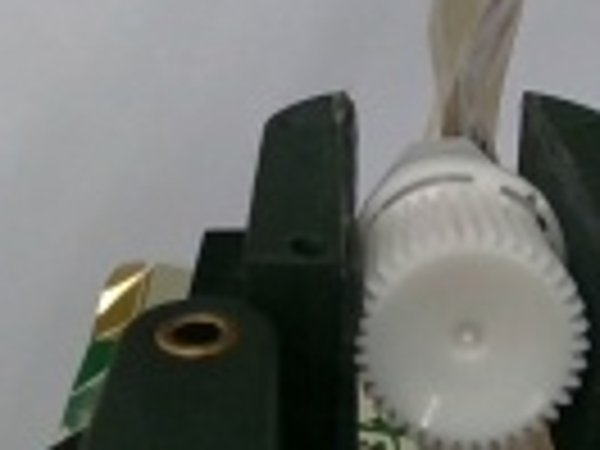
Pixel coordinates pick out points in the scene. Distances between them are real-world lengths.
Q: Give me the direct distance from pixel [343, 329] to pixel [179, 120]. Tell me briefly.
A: Straight-line distance, pixel [343, 329] to pixel [179, 120]: 28.8 cm.
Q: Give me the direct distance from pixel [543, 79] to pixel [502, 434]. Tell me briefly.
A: Straight-line distance, pixel [543, 79] to pixel [502, 434]: 27.1 cm.
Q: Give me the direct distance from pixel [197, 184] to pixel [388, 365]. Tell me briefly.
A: Straight-line distance, pixel [197, 184] to pixel [388, 365]: 26.5 cm.
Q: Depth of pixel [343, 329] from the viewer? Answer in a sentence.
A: In this image, the depth of pixel [343, 329] is roughly 8.1 cm.
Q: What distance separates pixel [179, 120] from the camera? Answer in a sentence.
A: The distance from the camera to pixel [179, 120] is 36.1 cm.
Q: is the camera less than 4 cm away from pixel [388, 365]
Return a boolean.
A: False
